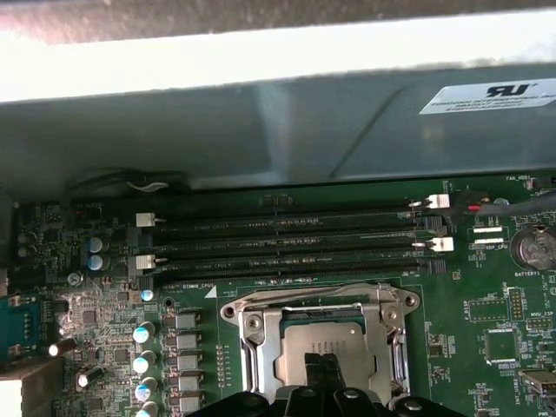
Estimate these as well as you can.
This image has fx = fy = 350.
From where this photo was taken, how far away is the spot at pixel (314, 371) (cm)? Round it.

13

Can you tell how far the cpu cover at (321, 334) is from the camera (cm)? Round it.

17

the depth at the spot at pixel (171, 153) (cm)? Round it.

12

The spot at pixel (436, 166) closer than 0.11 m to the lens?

no

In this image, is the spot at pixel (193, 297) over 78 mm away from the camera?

yes

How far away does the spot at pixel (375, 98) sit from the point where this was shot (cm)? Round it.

8

